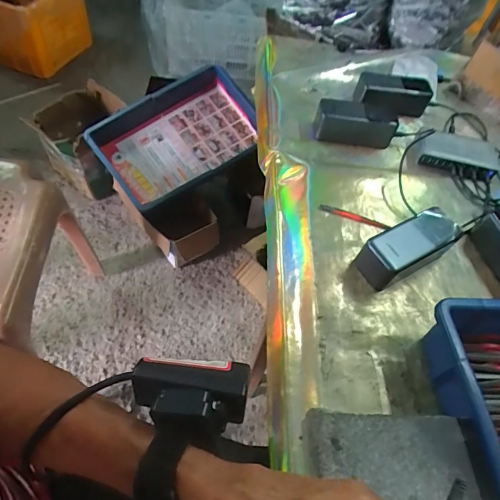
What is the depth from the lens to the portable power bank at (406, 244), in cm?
48.8
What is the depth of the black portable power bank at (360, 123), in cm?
65.3
